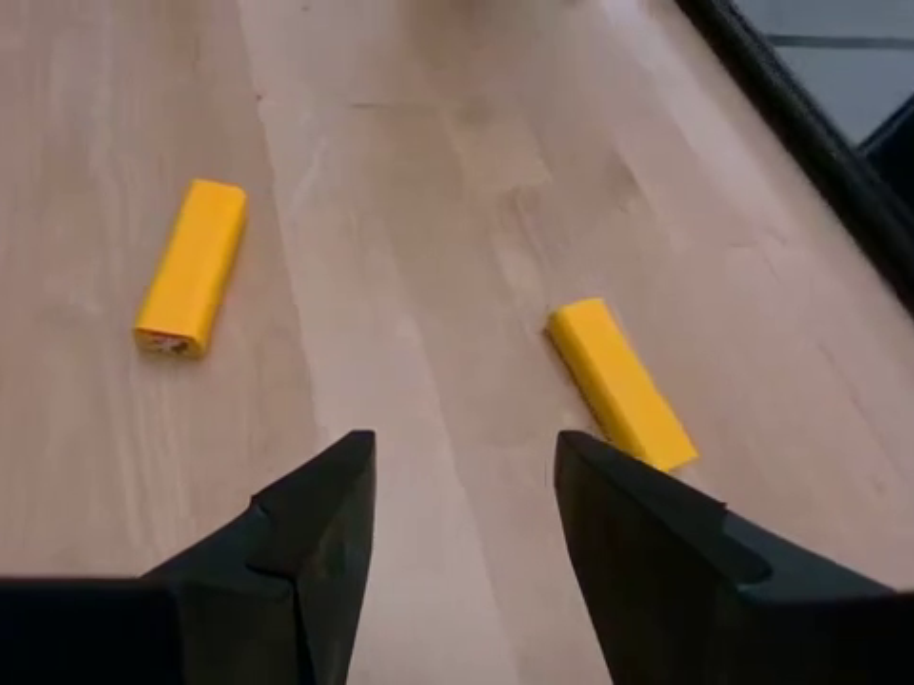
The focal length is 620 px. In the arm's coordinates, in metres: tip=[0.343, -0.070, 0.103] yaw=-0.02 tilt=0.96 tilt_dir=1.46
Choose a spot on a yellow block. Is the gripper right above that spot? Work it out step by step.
Yellow block: pixel (635, 417)
Where the gripper would land: (403, 591)
Gap right in the picture ≈ 0.087 m
Gap up in the picture ≈ 0.063 m
Picture right, in the arm's axes = (cos(yaw), sin(yaw)) = (cos(-0.02), sin(-0.02)) = (1.000, -0.020)
Picture up, in the arm's axes = (-sin(yaw), cos(yaw)) = (0.020, 1.000)
Move = gap right × picture right + gap up × picture up = 0.087 × (1.000, -0.020) + 0.063 × (0.020, 1.000) = (0.088, 0.061) m
New position = tip + move = (0.343, -0.070) + (0.088, 0.061) = (0.431, -0.009) m
Distance to move = √(0.088² + 0.061²) = 0.107 m
Lined up (within 0.02 m)? 0.107 ≥ 0.02, so no
